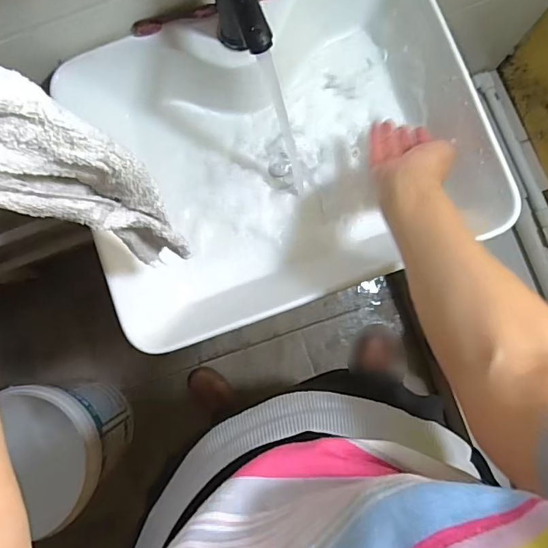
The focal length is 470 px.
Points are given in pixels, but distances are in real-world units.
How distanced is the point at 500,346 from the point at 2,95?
33.2 centimetres

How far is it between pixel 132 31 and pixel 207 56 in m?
0.093

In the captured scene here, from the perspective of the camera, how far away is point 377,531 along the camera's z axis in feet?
0.744

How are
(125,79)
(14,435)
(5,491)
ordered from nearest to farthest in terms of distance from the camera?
(5,491) → (125,79) → (14,435)

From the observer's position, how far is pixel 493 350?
1.049ft

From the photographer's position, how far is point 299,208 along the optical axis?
25.20 inches

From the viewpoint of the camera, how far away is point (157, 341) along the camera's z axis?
0.544 m

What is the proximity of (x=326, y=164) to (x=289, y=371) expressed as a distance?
2.671ft

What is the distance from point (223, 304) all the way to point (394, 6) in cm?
42.8

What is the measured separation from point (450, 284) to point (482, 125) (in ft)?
0.869

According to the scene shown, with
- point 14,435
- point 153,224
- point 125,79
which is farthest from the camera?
point 14,435

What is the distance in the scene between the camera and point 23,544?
11.11 inches

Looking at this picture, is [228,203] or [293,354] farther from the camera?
[293,354]

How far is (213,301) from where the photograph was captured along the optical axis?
595 millimetres

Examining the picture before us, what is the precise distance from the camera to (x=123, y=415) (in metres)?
1.301

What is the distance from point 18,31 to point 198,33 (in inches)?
7.62

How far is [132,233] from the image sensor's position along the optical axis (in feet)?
1.376

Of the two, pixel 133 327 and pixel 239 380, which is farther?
pixel 239 380

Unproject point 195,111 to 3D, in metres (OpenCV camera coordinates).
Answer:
(-0.111, -0.230, 0.652)

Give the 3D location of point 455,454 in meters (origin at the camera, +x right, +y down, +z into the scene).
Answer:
(0.154, 0.152, 0.413)

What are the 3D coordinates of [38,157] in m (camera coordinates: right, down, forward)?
(-0.139, -0.069, 0.272)

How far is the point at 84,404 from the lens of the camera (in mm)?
1129
